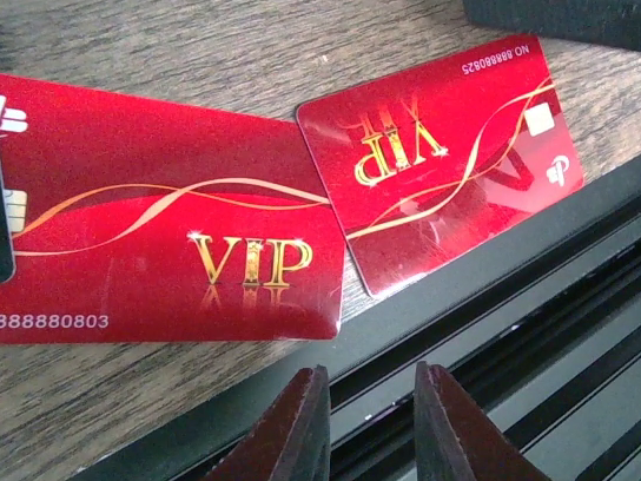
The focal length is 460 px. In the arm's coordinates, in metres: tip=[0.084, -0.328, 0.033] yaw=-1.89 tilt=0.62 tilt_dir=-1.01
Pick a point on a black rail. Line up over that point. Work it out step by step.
Black rail: at (554, 329)
Spot straight below the gripper: (330, 362)
Offset right in the picture ≈ 0.077 m
Offset up in the picture ≈ 0.001 m
Picture right, in the arm's axes = (cos(yaw), sin(yaw)) = (cos(-1.89), sin(-1.89)) = (-0.314, -0.949)
Picture up, in the arm's axes = (-sin(yaw), cos(yaw)) = (0.949, -0.314)
Move = offset right · picture right + offset up · picture up = 0.077 · (-0.314, -0.949) + 0.001 · (0.949, -0.314) = (-0.023, -0.073) m
New position = tip + move = (0.084, -0.328) + (-0.023, -0.073) = (0.061, -0.401) m
Distance to move = √((-0.023)² + (-0.073)²) = 0.077 m
Lined up already (within 0.02 m)? 0.077 ≥ 0.02, so no
